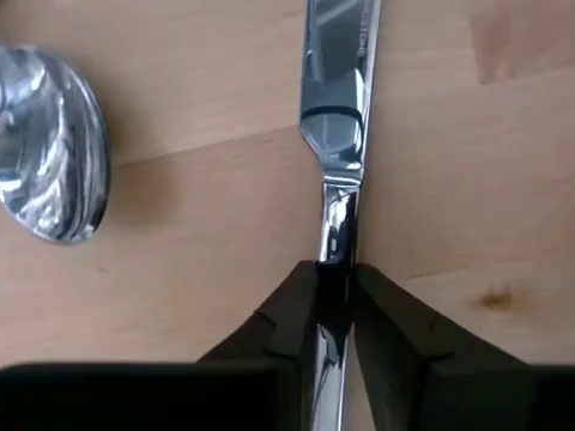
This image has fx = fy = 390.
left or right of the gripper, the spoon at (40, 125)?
left
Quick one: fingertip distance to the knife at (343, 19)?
2.6 in
